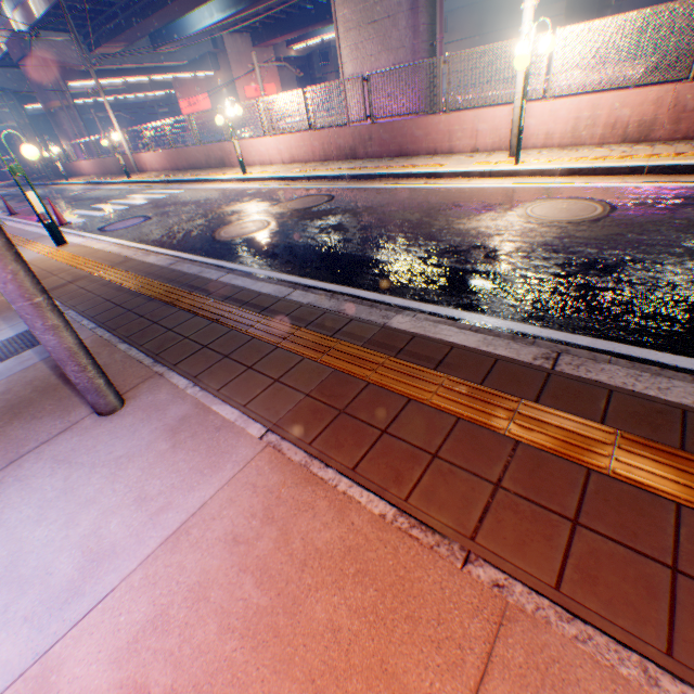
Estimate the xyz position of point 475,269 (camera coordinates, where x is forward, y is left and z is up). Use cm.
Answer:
(431, -160, 96)

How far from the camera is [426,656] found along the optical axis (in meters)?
1.29

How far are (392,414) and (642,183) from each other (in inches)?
275

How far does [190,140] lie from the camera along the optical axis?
39.8 metres

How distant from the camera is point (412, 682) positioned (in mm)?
1237

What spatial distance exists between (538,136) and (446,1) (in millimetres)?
50639

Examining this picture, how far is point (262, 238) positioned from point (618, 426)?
20.9 ft

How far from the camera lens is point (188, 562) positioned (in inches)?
67.0

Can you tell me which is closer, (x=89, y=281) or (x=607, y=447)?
(x=607, y=447)

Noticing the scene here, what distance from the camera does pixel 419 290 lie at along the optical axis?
4.09 m

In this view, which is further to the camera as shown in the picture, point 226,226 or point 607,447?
point 226,226

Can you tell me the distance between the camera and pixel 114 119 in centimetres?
1881

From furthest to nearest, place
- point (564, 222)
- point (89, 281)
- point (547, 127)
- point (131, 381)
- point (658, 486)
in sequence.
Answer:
point (547, 127)
point (89, 281)
point (564, 222)
point (131, 381)
point (658, 486)

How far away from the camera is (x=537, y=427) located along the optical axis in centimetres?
202

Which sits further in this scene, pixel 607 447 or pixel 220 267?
pixel 220 267

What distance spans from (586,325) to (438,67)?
9.19m

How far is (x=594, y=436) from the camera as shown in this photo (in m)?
1.91

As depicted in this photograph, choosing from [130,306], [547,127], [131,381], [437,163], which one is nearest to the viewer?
[131,381]

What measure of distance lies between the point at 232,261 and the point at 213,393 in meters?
3.78

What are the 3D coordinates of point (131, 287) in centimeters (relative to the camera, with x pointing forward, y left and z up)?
(498, 309, 85)

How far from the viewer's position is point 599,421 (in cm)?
200

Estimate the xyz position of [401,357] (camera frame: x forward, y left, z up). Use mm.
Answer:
(2762, -436, -82)

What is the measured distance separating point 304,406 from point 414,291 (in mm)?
2232
